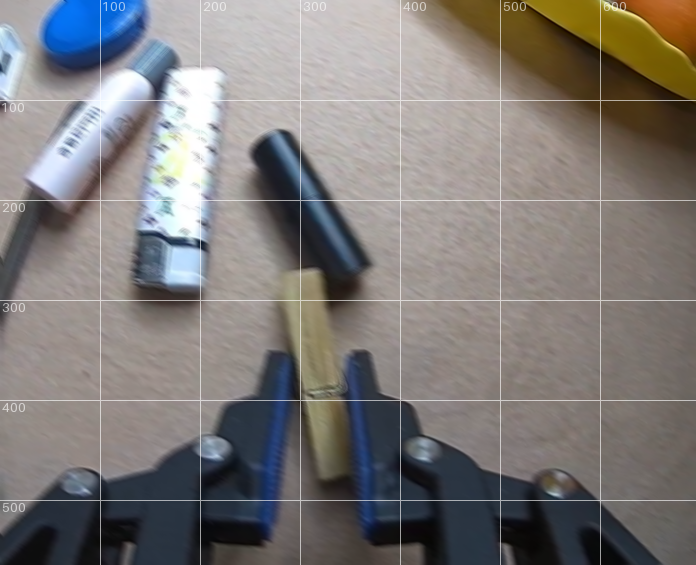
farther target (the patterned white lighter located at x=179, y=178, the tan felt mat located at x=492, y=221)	The tan felt mat.
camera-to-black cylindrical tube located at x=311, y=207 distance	13.2cm.
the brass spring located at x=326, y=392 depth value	12.3cm.
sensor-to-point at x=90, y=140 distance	12.2cm.
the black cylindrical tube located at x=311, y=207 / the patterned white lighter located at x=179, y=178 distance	4.4cm.
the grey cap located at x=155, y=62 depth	13.6cm.
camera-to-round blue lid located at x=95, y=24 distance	13.9cm.
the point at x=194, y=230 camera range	12.8cm.
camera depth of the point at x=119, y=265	13.2cm.
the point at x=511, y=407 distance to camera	13.9cm.
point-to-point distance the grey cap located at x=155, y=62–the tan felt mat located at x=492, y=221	13.9cm.
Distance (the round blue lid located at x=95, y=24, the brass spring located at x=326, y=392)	17.3cm.
